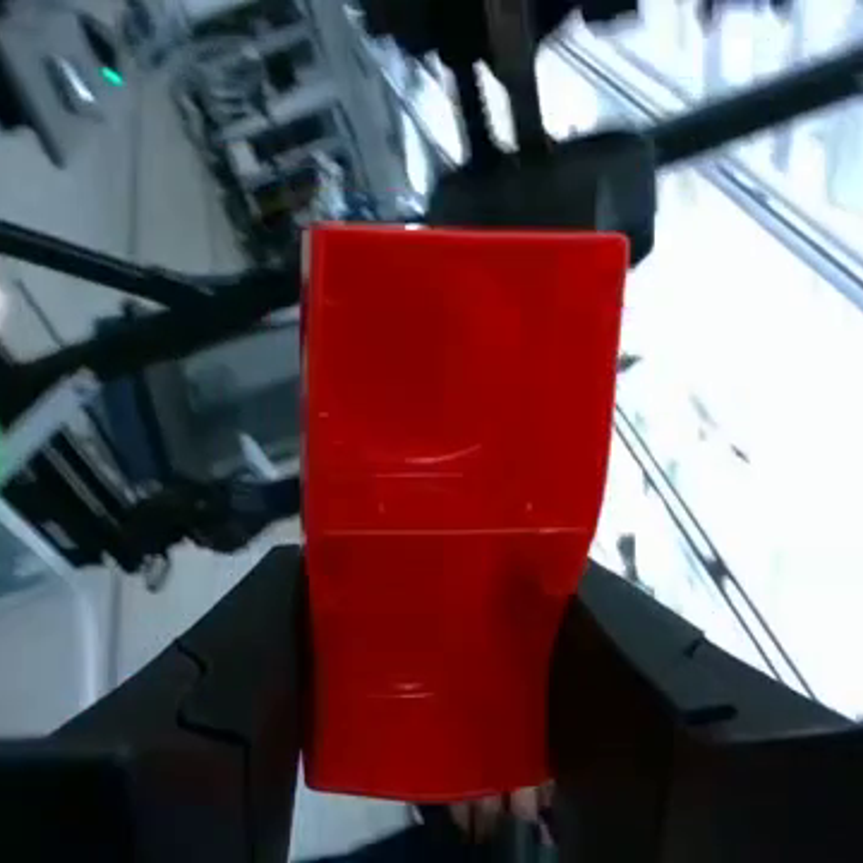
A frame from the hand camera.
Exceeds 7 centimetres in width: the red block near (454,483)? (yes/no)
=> no
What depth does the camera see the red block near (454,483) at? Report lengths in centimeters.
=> 8.2 centimetres
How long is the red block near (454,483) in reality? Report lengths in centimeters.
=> 6.4 centimetres
